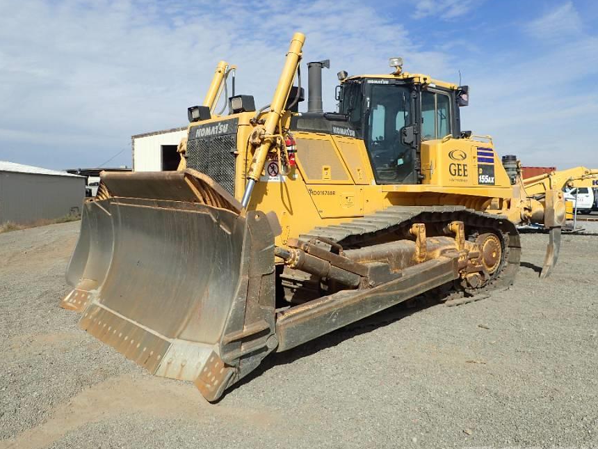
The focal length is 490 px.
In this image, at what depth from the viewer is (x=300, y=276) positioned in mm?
5502

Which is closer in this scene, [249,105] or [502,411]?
[502,411]

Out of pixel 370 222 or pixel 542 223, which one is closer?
pixel 370 222

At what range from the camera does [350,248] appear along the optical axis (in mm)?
5628

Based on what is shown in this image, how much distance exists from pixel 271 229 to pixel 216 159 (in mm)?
1931

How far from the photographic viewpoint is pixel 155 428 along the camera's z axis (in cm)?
324

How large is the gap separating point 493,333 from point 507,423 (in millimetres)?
2151

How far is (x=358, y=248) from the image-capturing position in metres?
5.72

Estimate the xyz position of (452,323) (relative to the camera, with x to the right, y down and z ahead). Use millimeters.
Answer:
(1784, 1150, 5809)

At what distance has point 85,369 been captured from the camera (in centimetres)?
418

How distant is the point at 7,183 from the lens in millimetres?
21519

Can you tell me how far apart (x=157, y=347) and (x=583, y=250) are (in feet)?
37.3

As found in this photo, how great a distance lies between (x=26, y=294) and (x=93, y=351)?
3.09 metres

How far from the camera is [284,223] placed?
5.37m

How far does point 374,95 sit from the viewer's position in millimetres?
6444

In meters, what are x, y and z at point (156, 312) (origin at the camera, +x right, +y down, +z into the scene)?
(-1.34, 0.82, 4.54)

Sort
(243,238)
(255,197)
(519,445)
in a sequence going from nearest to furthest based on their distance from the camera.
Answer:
(519,445)
(243,238)
(255,197)

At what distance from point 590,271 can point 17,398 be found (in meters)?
9.23

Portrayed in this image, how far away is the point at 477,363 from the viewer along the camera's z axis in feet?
14.9

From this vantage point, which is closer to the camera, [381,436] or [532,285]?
[381,436]

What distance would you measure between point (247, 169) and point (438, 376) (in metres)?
2.72

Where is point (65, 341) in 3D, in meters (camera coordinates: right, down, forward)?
(-2.37, 1.19, 4.88)

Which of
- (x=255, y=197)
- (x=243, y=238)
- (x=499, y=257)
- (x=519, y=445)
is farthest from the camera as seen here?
(x=499, y=257)
